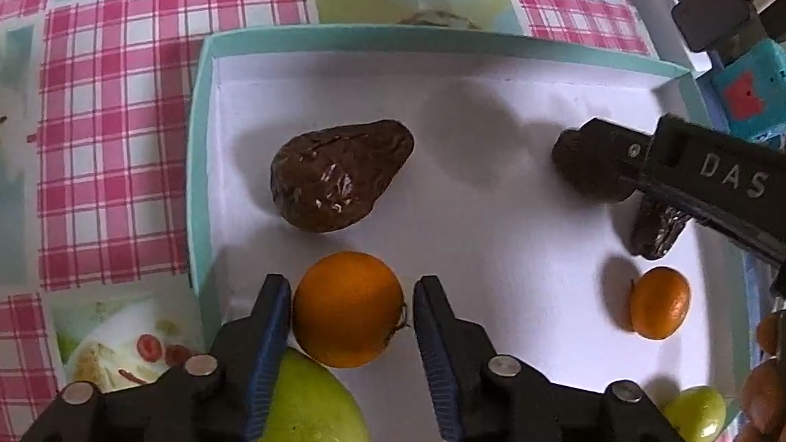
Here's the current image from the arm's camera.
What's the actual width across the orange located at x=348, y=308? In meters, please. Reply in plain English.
The orange located at x=348, y=308 is approximately 0.030 m in width.
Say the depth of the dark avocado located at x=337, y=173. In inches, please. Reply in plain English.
The estimated depth of the dark avocado located at x=337, y=173 from the camera is 5.0 in.
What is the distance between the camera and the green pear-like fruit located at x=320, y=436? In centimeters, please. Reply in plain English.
The green pear-like fruit located at x=320, y=436 is at a depth of 9.8 cm.
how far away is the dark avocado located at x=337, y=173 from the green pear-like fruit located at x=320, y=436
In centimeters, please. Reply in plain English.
The green pear-like fruit located at x=320, y=436 and the dark avocado located at x=337, y=173 sit about 7.8 cm from each other.
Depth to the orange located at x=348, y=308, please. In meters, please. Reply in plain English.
Seen from the camera, the orange located at x=348, y=308 lies at a depth of 0.107 m.
